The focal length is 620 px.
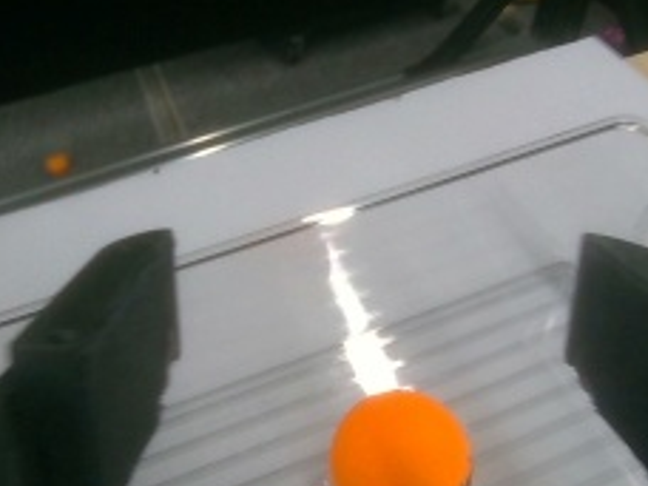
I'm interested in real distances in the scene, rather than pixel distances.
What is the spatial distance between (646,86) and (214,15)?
1.034m

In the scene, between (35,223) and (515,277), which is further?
(35,223)

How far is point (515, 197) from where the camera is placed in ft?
0.840

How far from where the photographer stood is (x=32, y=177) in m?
1.174

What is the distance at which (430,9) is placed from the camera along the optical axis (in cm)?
149.7

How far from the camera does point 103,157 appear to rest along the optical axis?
120.7 cm

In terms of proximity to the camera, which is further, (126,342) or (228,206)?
(228,206)

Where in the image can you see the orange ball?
(399, 464)

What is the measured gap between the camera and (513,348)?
0.733 feet

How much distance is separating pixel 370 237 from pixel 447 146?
7.4 cm

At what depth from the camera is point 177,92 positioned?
1.317 metres

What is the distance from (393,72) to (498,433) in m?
1.241

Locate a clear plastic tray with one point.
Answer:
(513, 208)

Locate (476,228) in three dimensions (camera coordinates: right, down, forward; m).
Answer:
(0.061, -0.006, 0.249)

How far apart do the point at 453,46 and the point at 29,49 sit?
0.834 m

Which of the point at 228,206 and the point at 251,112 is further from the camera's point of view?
the point at 251,112

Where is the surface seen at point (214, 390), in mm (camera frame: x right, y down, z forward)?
(-38, 51, 214)

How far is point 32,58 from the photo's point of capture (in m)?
1.090

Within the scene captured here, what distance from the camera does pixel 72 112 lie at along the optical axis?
128.0cm
